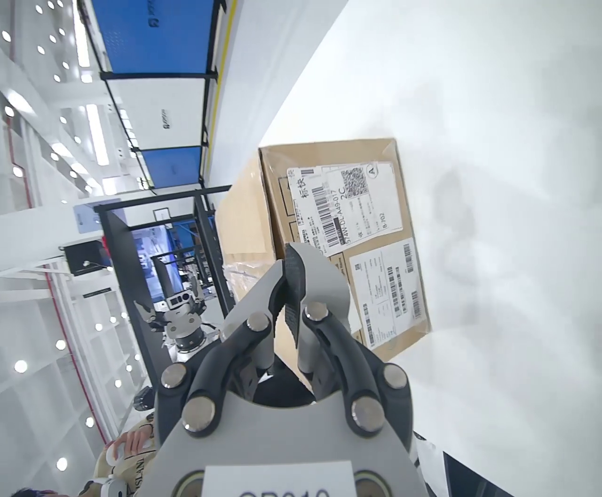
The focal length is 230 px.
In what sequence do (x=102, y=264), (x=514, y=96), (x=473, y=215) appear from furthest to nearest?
(x=102, y=264) > (x=473, y=215) > (x=514, y=96)

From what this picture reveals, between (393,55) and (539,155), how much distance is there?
169mm

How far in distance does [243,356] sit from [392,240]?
212 millimetres

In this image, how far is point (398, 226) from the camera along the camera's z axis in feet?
0.811

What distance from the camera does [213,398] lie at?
0.059m

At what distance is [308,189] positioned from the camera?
202mm

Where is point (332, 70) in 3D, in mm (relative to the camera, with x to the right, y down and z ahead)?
(52, -244, 305)

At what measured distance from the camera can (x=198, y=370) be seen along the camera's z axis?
68mm

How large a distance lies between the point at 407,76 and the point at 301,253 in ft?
0.774

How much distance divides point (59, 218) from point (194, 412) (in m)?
4.097

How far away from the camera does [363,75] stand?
0.864ft

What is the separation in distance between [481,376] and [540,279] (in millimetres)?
131

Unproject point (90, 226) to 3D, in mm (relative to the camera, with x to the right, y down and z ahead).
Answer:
(-2712, -261, 2929)

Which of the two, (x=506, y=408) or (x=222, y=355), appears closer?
(x=222, y=355)

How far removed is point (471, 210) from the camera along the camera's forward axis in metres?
0.203

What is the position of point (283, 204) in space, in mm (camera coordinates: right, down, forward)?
(-10, -34, 194)

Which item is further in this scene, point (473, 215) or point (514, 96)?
point (473, 215)

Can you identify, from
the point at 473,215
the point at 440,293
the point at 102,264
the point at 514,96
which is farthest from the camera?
the point at 102,264

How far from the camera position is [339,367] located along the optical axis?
0.217ft

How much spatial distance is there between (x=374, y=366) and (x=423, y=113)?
243 mm

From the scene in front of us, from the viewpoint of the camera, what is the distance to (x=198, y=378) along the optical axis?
0.213ft

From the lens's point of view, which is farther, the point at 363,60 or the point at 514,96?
the point at 363,60

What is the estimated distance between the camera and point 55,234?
2.788 metres
